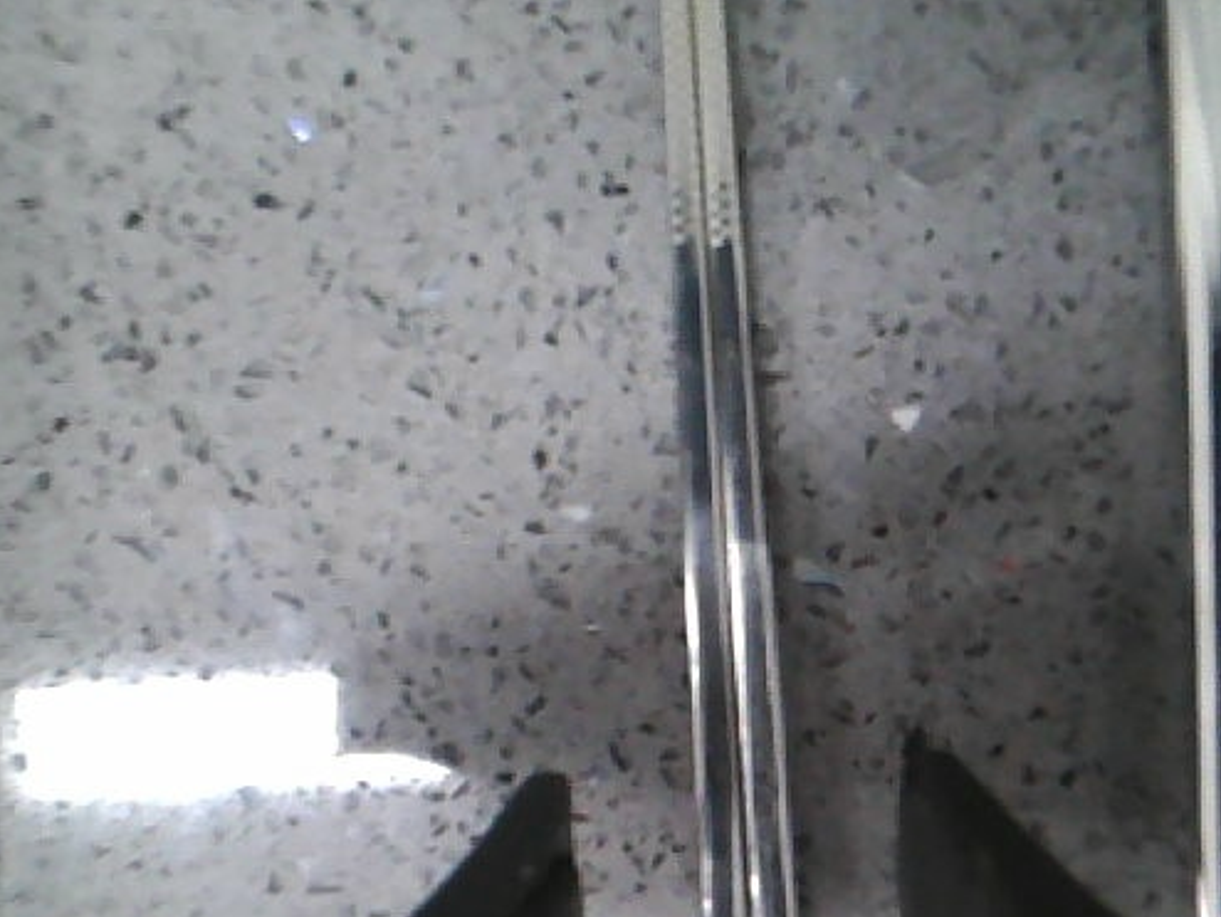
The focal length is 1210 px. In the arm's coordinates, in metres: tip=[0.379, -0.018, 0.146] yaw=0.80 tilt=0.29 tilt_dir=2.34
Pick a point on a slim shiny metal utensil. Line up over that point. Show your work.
Slim shiny metal utensil: at (1207, 53)
Where the gripper would land: (744, 760)
Error right in the picture ≈ 0.056 m
Error up in the picture ≈ 0.083 m
Picture right, in the arm's axes = (cos(yaw), sin(yaw)) = (cos(0.80), sin(0.80)) = (0.697, 0.717)
Picture up, in the arm's axes = (-sin(yaw), cos(yaw)) = (-0.717, 0.697)
Move = error right × picture right + error up × picture up = 0.056 × (0.697, 0.717) + 0.083 × (-0.717, 0.697) = (-0.020, 0.098) m
New position = tip + move = (0.379, -0.018) + (-0.020, 0.098) = (0.359, 0.080) m
Distance to move = √((-0.020)² + 0.098²) = 0.100 m
Lined up to begin with (within 0.02 m)? 0.100 ≥ 0.02, so no
